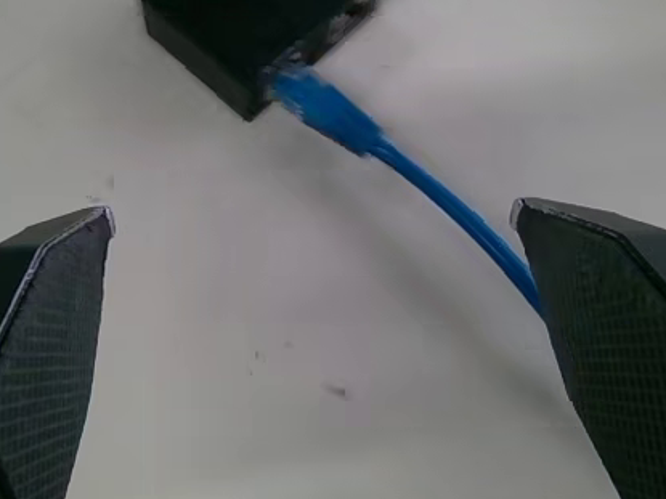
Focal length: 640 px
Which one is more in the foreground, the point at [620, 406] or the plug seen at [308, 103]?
point at [620, 406]

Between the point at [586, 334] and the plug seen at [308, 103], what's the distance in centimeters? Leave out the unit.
9.7

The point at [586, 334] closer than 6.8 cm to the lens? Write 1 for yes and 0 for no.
0

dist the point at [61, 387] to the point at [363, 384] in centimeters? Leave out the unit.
8.4

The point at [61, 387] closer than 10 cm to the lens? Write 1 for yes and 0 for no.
1

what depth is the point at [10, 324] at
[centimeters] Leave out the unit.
6.4

